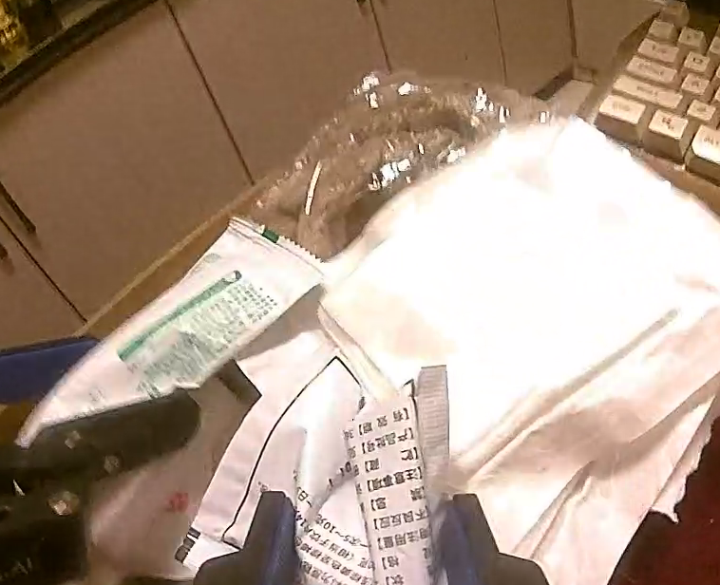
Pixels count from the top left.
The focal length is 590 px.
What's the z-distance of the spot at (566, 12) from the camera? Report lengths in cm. Around 151.4 centimetres.
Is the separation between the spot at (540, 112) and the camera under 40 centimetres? Yes.
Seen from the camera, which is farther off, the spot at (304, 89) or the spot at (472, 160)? The spot at (304, 89).
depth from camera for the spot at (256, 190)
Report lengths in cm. Around 27.4 centimetres.
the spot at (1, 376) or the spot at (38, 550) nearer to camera The spot at (38, 550).
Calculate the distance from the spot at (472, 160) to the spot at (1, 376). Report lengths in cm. Around 17.7 centimetres.
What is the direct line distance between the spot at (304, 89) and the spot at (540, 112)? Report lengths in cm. Around 88.2 centimetres.
